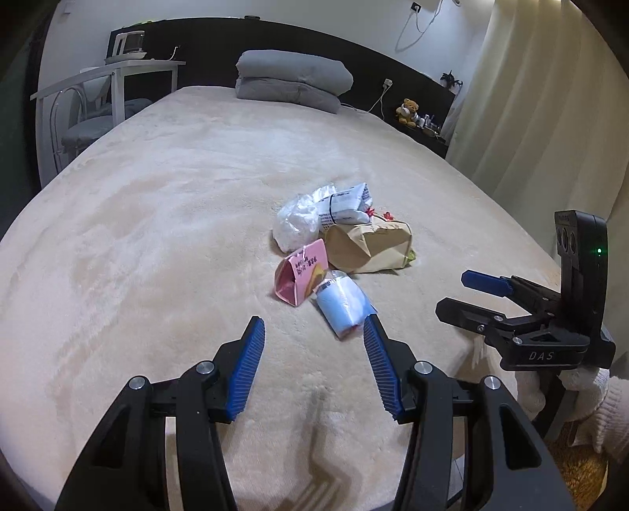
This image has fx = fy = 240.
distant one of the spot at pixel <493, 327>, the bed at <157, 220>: The bed at <157, 220>
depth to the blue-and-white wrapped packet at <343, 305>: 194 mm
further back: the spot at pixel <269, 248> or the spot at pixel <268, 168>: The spot at pixel <268, 168>
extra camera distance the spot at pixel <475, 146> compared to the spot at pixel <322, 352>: 1338 mm
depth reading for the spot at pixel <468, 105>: 1460 mm
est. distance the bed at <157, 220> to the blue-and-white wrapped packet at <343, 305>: 217 mm
